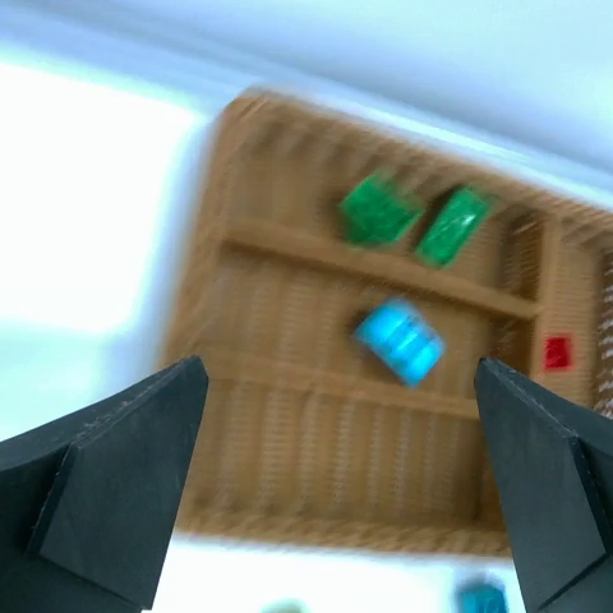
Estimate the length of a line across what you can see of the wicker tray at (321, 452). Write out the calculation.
Actual size ~ 29.3 cm
Edges: (385, 549), (444, 156)
Apparent size = sqrt((444 - 385)**2 + (549 - 156)**2) = 397 px
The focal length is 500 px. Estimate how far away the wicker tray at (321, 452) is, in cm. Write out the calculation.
Distance from the camera = focal length * actual size / apparent size = 500 * 29.3 / 397 = 36.9 cm
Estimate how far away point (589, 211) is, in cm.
44.2
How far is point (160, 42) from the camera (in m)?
0.37
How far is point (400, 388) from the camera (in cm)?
39.9
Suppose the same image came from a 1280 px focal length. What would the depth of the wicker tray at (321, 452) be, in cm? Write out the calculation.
Distance from the camera = focal length * actual size / apparent size = 1280 * 29.3 / 397 = 94.5 cm
